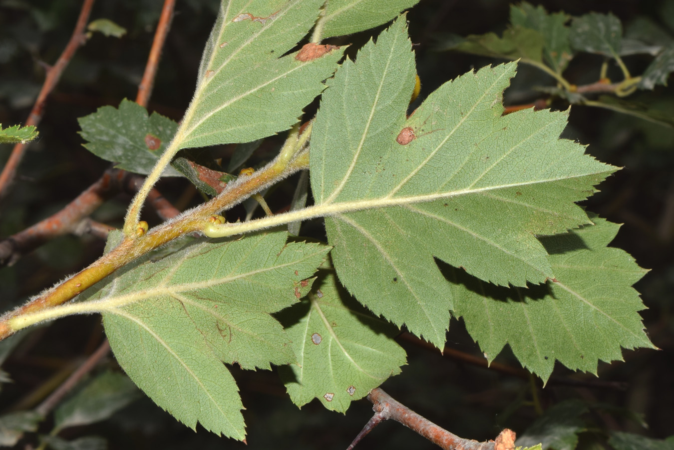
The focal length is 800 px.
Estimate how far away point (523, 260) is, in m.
0.141
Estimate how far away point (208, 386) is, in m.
0.144
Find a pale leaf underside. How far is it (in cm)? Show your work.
Position in the image: (437, 184)
Edge pixels: (313, 130), (585, 222)
Size in pixels = √((585 − 313)² + (222 − 130)²) = 287 px
Actual size ≈ 5.2 cm
Depth = focal length × actual size / size in pixels = 800 × 5.2 / 287 = 14.5 cm
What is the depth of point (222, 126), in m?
0.151
